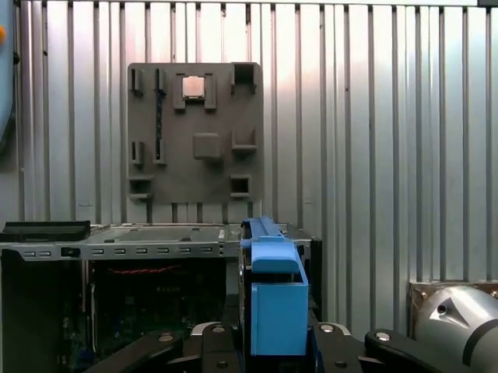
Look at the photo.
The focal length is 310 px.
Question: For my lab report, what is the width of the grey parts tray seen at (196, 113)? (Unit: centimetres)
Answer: 20.9 cm

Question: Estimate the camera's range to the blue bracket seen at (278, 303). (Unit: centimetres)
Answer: 11.0 cm

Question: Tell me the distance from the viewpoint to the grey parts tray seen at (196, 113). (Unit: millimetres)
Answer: 482 mm

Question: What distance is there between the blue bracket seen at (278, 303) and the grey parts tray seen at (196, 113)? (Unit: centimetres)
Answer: 41.5 cm

